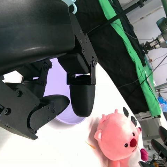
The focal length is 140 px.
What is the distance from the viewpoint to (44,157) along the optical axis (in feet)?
0.777

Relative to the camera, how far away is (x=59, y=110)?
12.5cm

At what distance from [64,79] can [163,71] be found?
68.80 inches

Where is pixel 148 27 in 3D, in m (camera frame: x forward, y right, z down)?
(1.626, 0.755, -0.653)

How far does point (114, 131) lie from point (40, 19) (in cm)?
32.3

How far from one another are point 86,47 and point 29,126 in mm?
82

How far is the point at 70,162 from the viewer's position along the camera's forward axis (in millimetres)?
282

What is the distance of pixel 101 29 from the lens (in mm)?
823

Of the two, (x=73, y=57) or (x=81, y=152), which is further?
(x=81, y=152)

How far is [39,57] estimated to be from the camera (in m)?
0.072

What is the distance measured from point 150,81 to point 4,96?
1203 millimetres

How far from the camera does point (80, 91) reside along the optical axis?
0.140m

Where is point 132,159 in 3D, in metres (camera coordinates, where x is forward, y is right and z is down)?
(0.351, 0.124, 0.192)

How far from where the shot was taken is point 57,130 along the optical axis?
28.7 cm

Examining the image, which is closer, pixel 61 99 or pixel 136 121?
pixel 61 99

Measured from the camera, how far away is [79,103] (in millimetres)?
144

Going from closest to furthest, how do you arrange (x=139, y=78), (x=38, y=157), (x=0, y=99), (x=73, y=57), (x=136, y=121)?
1. (x=0, y=99)
2. (x=73, y=57)
3. (x=38, y=157)
4. (x=136, y=121)
5. (x=139, y=78)

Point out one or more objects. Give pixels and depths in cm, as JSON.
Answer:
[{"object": "doll", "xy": [119, 140], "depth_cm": 33.1}]
